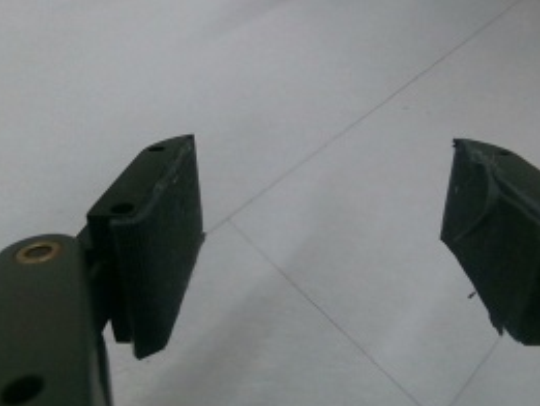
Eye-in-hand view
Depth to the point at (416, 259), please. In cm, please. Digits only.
15.4
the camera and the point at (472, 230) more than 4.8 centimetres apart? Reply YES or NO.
YES
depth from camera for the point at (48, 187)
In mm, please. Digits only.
165
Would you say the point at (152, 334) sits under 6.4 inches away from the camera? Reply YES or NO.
YES
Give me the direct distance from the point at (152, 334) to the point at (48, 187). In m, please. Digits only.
0.101
